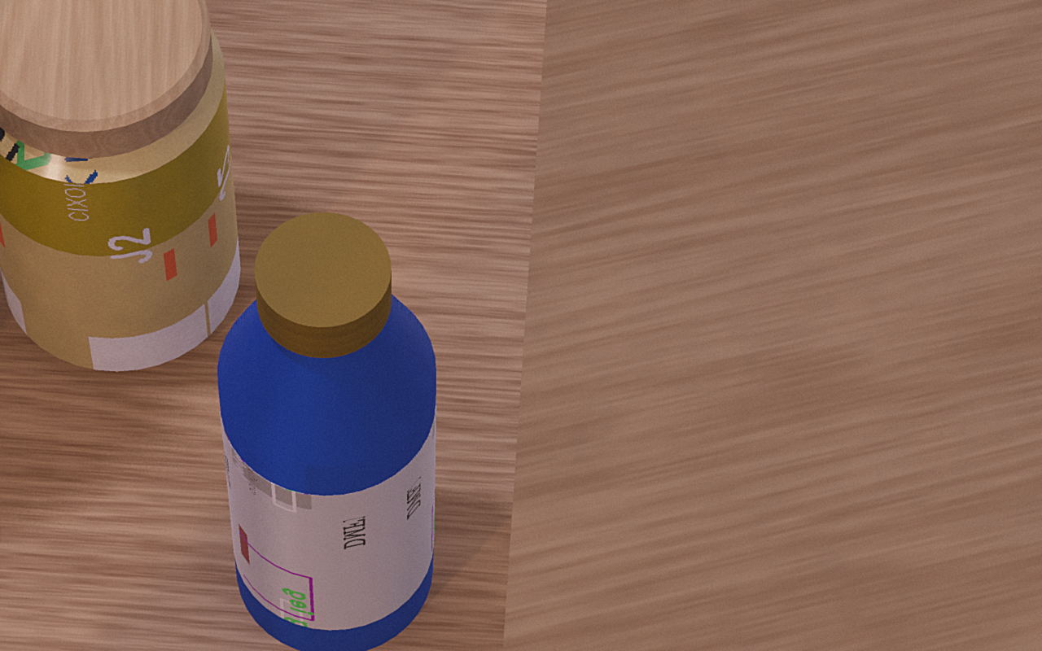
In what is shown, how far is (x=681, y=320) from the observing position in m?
1.732

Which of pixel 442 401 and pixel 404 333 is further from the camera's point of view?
pixel 442 401

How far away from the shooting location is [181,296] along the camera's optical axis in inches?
32.31

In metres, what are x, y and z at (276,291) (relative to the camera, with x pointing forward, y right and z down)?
(0.694, -0.053, -0.007)

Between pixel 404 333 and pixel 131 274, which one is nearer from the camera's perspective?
pixel 404 333

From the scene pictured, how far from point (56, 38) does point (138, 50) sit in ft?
0.066

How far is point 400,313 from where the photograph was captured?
2.371ft

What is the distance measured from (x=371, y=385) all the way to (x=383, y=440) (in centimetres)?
1.6

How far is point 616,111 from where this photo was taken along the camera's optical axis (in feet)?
5.917

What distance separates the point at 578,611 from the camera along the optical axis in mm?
1637

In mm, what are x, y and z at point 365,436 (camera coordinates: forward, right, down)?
(719, -35, 25)

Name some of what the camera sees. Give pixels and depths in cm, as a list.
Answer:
- bottle (329,441): 71.7 cm

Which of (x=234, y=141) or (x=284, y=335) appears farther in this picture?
(x=234, y=141)

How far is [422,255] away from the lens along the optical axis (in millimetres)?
869

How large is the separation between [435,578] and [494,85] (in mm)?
157

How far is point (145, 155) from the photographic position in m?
0.767

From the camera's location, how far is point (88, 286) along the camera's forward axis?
2.640 ft

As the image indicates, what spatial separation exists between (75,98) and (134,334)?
91mm
